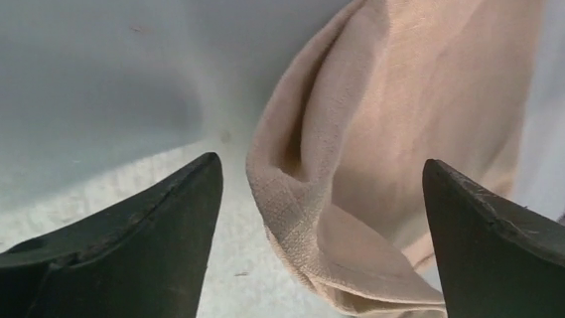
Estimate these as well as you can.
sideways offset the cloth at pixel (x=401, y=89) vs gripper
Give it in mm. right by 42
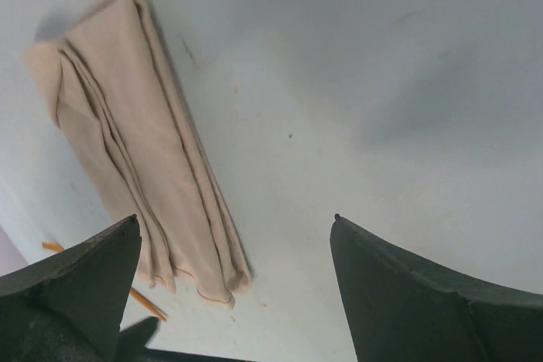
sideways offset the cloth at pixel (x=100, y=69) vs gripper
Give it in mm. left by 110
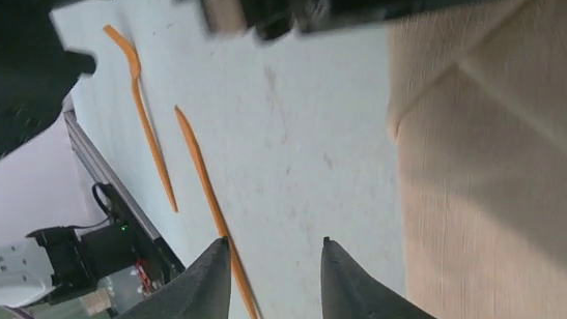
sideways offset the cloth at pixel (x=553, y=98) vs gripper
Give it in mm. right by 80
